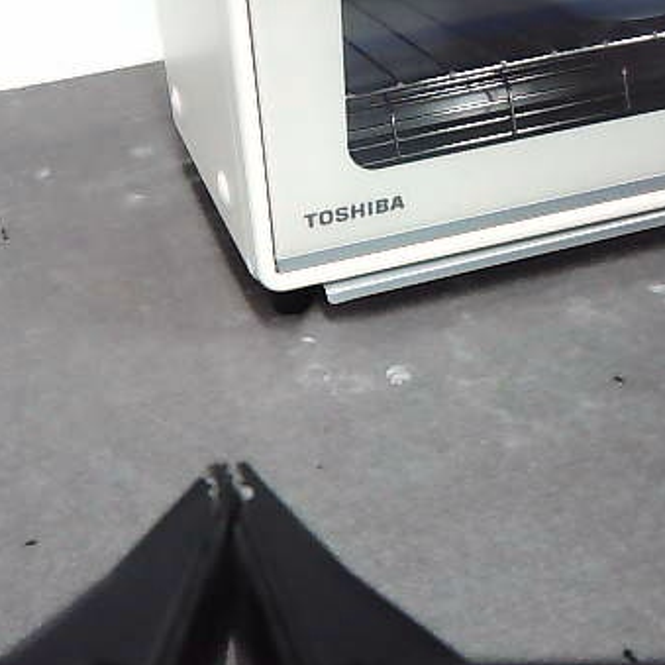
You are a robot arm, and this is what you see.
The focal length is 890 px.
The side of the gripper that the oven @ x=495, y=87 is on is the right.
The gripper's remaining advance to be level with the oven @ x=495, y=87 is 24.4 cm.
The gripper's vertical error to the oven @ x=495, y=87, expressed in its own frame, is 3.2 cm up.
